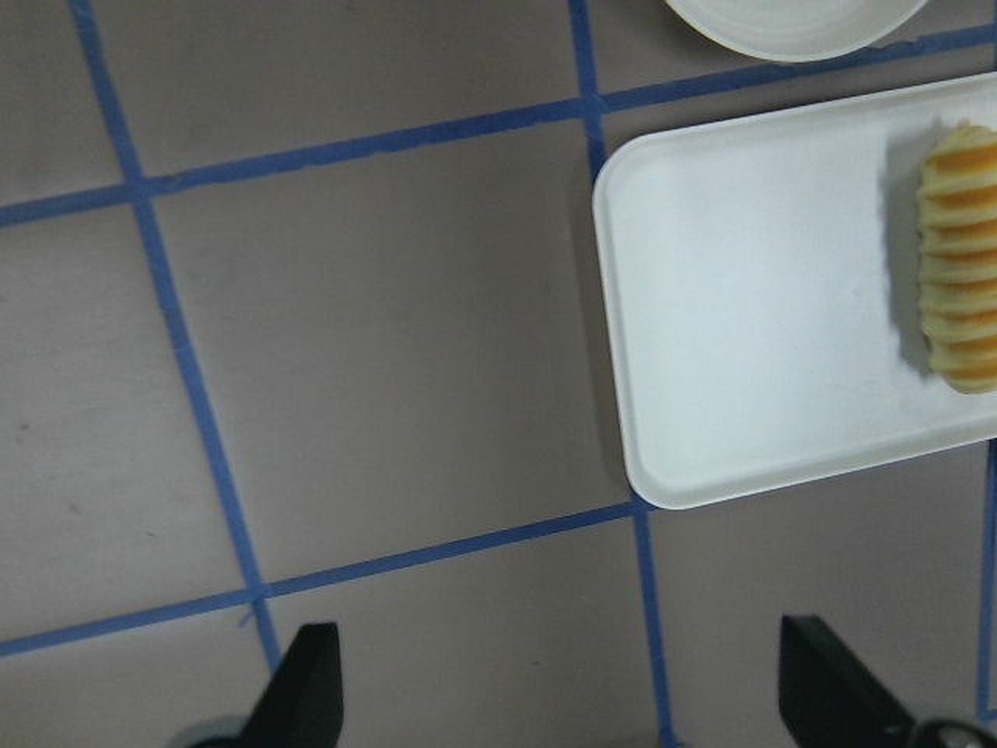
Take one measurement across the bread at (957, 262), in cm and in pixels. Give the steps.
Actual span ≈ 15.0 cm
Opposite edges: (957, 128), (957, 388)
Apparent span = 388 - 128 = 260 px
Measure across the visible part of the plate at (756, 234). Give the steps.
Actual span ≈ 22.6 cm
Opposite edges: (782, 110), (847, 469)
Apparent span = √((847 - 782)² + (469 - 110)²) = 365 px
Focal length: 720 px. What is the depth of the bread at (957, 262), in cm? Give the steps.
Depth = focal length × actual span / apparent span = 720 × 15.0 / 260 = 41.5 cm
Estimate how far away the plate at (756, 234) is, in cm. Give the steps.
Depth = focal length × actual span / apparent span = 720 × 22.6 / 365 = 44.6 cm
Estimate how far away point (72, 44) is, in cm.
34.6
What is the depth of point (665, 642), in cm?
48.2
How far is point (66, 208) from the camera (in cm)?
36.5
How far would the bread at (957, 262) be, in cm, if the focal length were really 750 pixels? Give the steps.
Depth = focal length × actual span / apparent span = 750 × 15.0 / 260 = 43.3 cm
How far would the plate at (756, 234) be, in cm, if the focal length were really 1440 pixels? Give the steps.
Depth = focal length × actual span / apparent span = 1440 × 22.6 / 365 = 89.2 cm
